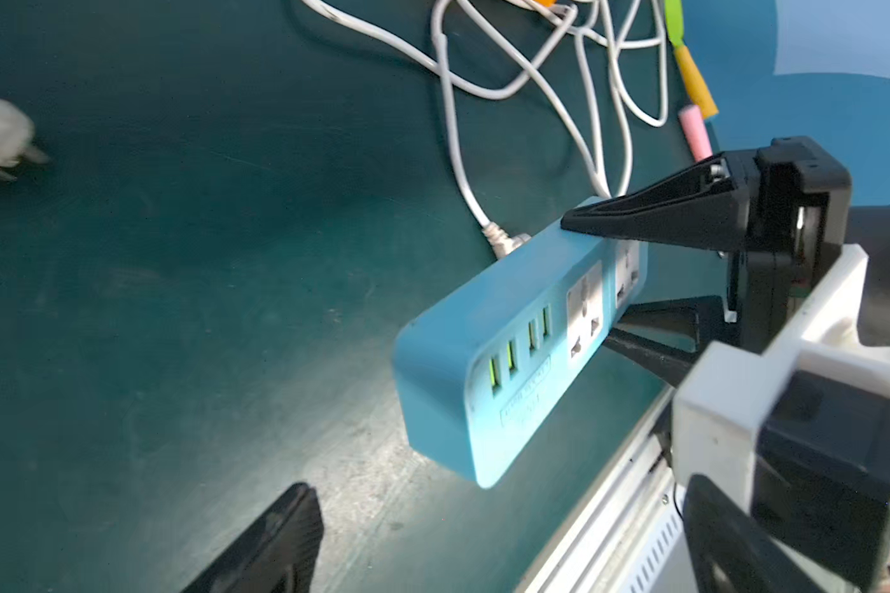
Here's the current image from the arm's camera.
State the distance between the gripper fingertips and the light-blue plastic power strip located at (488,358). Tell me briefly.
I estimate 1.5 inches.

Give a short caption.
A black robot gripper holds a light-blue power strip over a dark green surface.

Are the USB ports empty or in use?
The USB ports are empty.

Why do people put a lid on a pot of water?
A lid traps heat, so the water boils faster.

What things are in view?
Power strip, white cables, robot grippers, yellow-and-green item, pink item

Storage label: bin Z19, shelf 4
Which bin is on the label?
Bin Z19

